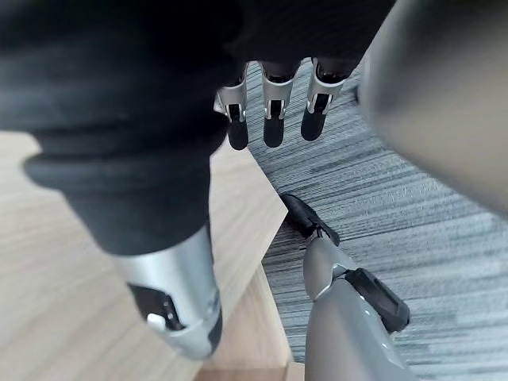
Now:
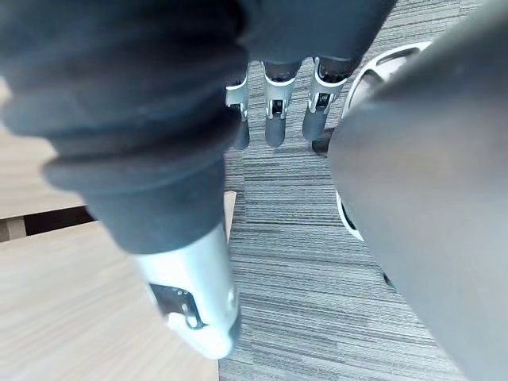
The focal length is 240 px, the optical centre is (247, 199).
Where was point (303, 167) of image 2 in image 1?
[347, 179]
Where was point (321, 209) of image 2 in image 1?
[379, 217]
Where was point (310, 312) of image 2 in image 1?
hidden
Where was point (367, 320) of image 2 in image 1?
[457, 314]
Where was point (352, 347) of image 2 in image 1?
[447, 344]
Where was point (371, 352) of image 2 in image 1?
[468, 344]
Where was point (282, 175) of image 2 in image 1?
[327, 193]
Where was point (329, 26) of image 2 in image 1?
on the gripper
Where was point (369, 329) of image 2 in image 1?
[461, 322]
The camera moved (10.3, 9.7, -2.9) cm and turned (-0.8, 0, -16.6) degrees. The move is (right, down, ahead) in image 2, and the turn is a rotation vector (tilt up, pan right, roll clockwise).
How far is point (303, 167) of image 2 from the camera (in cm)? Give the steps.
Match in image 1: (347, 179)
Lens distortion: small
Corrected for the turn = (347, 179) rotated by (0.8, 0, 16.6) degrees = (349, 205)
Disparity in x = 349 − 303 = 46 px
Pixels from centre = 349 − 247 = 102 px
Depth = (focal length × move right − pixels from centre × move ahead) ÷ disparity = (240 × 10.3 − 102 × (-2.9)) ÷ 46 = (2472 − (-295.8)) ÷ 46 = 2767.8 ÷ 46 = 60.2 cm
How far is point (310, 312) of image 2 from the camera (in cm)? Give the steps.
Match in image 1: hidden, so can't triangulate
Depth by eye ≈ 65.8 cm
